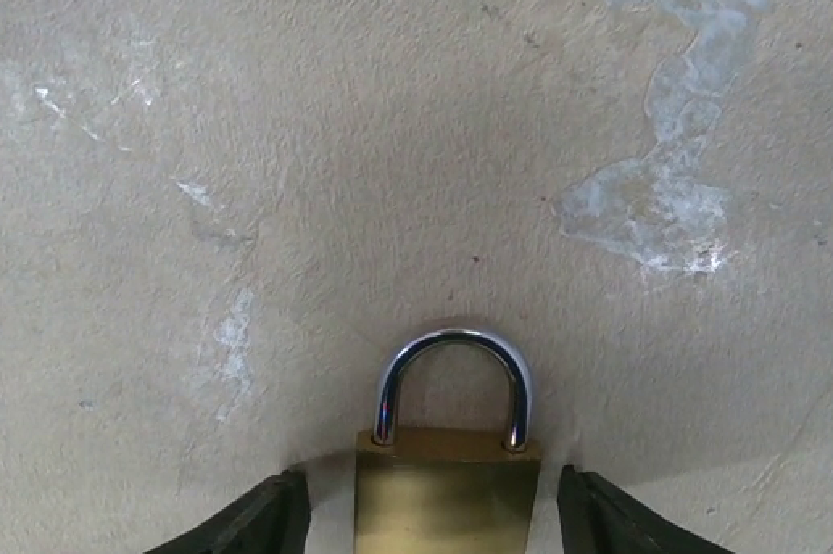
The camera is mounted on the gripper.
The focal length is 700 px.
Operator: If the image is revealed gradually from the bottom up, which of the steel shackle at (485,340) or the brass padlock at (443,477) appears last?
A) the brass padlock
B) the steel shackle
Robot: B)
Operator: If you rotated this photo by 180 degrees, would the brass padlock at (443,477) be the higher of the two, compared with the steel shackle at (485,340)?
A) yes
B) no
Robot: A)
